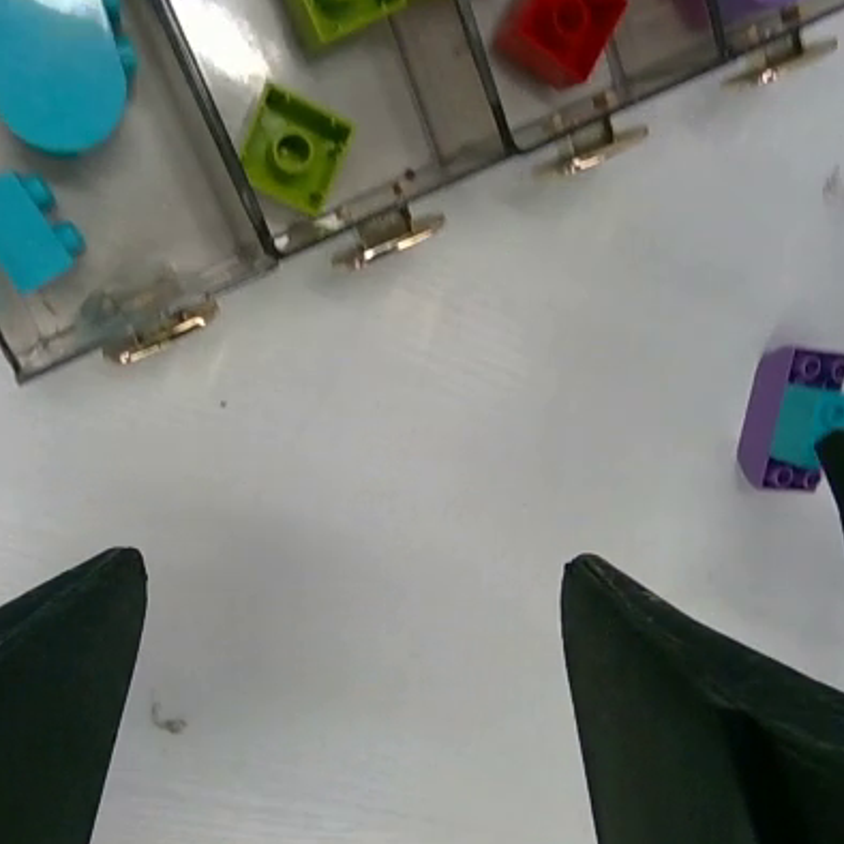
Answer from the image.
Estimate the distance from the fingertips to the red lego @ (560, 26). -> 22.8 cm
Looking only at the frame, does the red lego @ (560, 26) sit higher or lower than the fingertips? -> higher
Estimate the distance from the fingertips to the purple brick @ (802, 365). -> 27.5 cm
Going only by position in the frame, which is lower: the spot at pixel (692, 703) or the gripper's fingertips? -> the spot at pixel (692, 703)
